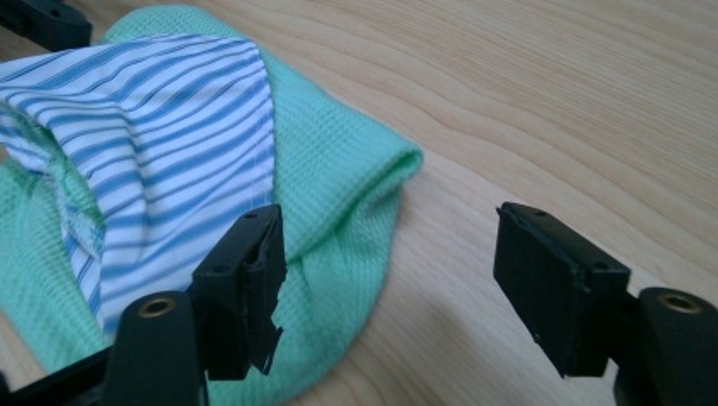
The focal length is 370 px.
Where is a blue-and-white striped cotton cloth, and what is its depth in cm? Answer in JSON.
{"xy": [151, 105], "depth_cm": 14.5}
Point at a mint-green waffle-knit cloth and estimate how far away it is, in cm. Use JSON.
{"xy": [347, 163], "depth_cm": 12.8}
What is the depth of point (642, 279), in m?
0.13
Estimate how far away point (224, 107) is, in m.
0.14
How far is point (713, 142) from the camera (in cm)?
15.9
